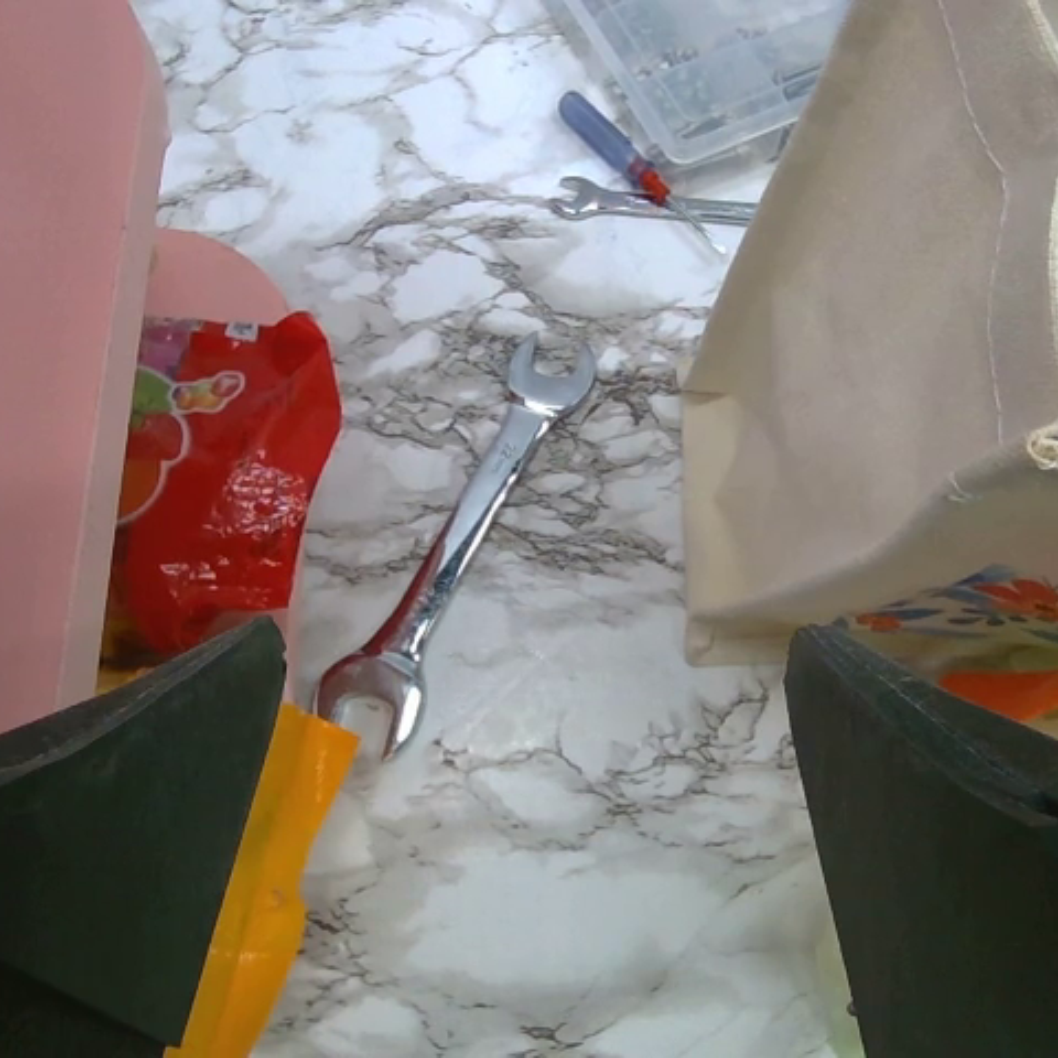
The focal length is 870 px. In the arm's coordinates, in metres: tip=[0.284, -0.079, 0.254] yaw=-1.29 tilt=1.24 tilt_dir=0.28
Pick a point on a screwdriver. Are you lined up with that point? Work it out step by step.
Screwdriver: pixel (580, 115)
Going straight down, the gripper lands at: (554, 780)
Offset right in the picture ≈ 0.011 m
Offset up in the picture ≈ 0.354 m
Picture right, in the arm's axes = (cos(yaw), sin(yaw)) = (cos(-1.29), sin(-1.29)) = (0.277, -0.961)
Picture up, in the arm's axes = (-sin(yaw), cos(yaw)) = (0.961, 0.277)
Move = offset right × picture right + offset up × picture up = 0.011 × (0.277, -0.961) + 0.354 × (0.961, 0.277) = (0.343, 0.087) m
New position = tip + move = (0.284, -0.079) + (0.343, 0.087) = (0.627, 0.008) m
Length of the move = √(0.343² + 0.087²) = 0.354 m
Lined up (within 0.02 m)? 0.354 ≥ 0.02, so no
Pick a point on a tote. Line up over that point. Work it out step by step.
Tote: pixel (913, 265)
Going straight down, the gripper lands at: (554, 780)
Offset right in the picture ≈ 0.092 m
Offset up in the picture ≈ 0.108 m
Picture right, in the arm's axes = (cos(yaw), sin(yaw)) = (cos(-1.29), sin(-1.29)) = (0.277, -0.961)
Picture up, in the arm's axes = (-sin(yaw), cos(yaw)) = (0.961, 0.277)
Move = offset right × picture right + offset up × picture up = 0.092 × (0.277, -0.961) + 0.108 × (0.961, 0.277) = (0.129, -0.058) m
New position = tip + move = (0.284, -0.079) + (0.129, -0.058) = (0.413, -0.137) m
Length of the move = √(0.129² + (-0.058)²) = 0.141 m
Already lined up (within 0.02 m)? 0.141 ≥ 0.02, so no
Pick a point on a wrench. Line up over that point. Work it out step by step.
Wrench: pixel (380, 673)
Going straight down, the gripper lands at: (554, 780)
Offset right in the picture ≈ -0.077 m
Offset up in the picture ≈ 0.045 m
Picture right, in the arm's axes = (cos(yaw), sin(yaw)) = (cos(-1.29), sin(-1.29)) = (0.277, -0.961)
Picture up, in the arm's axes = (-sin(yaw), cos(yaw)) = (0.961, 0.277)
Move = offset right × picture right + offset up × picture up = -0.077 × (0.277, -0.961) + 0.045 × (0.961, 0.277) = (0.022, 0.086) m
New position = tip + move = (0.284, -0.079) + (0.022, 0.086) = (0.306, 0.007) m
Length of the move = √(0.022² + 0.086²) = 0.089 m
Already lined up (within 0.02 m)? 0.089 ≥ 0.02, so no
